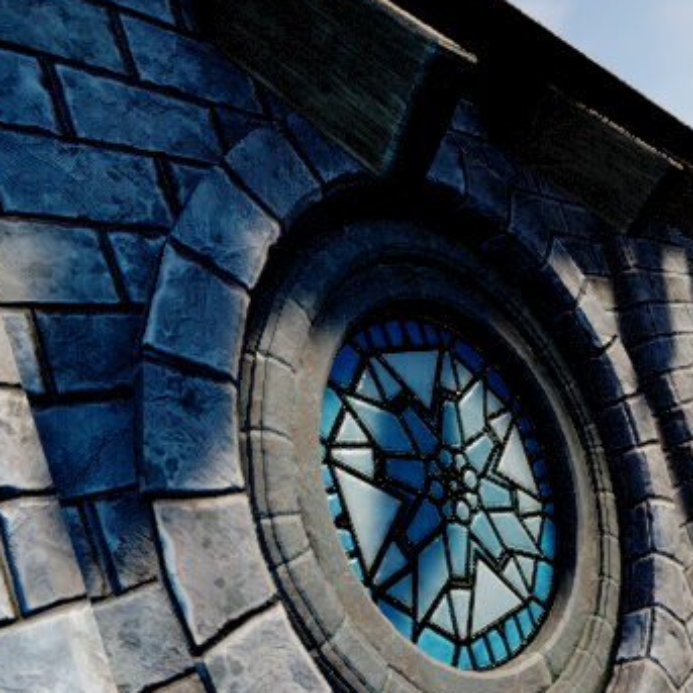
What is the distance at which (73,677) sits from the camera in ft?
3.36

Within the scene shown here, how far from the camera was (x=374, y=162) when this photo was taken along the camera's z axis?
1.53 meters

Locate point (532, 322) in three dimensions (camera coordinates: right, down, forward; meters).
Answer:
(0.81, -0.10, 2.75)

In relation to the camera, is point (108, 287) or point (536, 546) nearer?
point (108, 287)

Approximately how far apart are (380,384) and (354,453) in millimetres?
299

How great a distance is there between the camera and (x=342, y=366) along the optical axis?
2167mm

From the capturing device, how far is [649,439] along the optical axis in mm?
2830

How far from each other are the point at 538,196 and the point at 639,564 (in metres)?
1.72

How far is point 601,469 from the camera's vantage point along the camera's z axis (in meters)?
2.69

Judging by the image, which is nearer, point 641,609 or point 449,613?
point 449,613

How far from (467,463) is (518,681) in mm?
806

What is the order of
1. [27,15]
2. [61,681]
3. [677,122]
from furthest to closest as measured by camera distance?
[677,122], [27,15], [61,681]

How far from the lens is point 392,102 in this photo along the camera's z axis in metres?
1.48

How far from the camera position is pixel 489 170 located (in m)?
2.69

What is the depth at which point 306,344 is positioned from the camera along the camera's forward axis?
1.95 meters

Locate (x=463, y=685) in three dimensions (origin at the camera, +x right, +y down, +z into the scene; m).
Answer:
(0.35, 1.03, 1.79)

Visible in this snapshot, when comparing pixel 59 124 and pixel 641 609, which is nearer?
pixel 59 124

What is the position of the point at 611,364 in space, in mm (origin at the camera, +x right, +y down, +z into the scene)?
(1216, 78, 2840)

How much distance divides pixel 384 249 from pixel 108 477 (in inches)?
50.6

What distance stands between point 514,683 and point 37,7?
217cm

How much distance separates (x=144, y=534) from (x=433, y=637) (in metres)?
1.08

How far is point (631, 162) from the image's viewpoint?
7.91ft

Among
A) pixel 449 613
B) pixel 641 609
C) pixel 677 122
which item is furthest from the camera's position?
pixel 677 122
